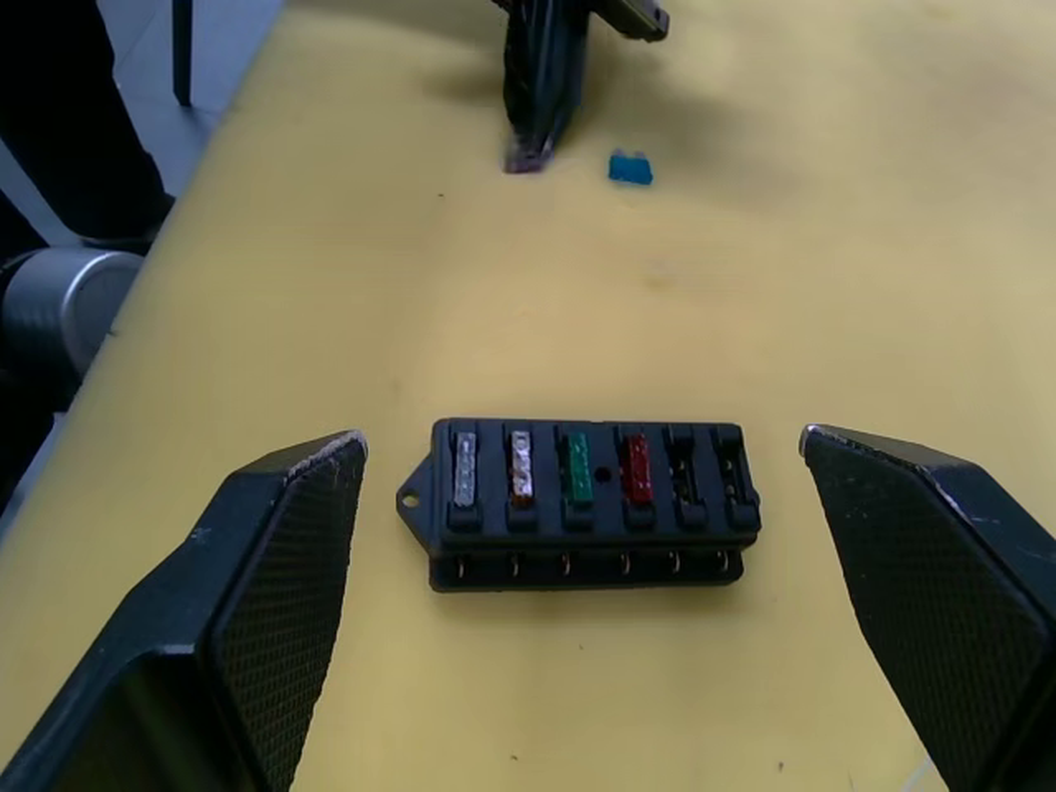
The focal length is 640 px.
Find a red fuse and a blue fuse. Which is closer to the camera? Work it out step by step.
Red fuse: at (636, 449), depth ≈ 17.8 cm
Blue fuse: at (624, 169), depth ≈ 27.0 cm
Compare the depths: 17.8 < 27.0
Closer: red fuse
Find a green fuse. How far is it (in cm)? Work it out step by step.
Location: (578, 471)
Endpoints: (575, 432), (581, 503)
Apparent size = √((581 - 575)² + (503 - 432)²) = 71 px
Actual size ≈ 2.0 cm
Distance from the camera = focal length · actual size / apparent size = 640 · 2.0 / 71 = 18.0 cm
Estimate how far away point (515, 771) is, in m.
0.163
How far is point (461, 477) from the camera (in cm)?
16.8
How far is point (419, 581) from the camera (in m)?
0.185
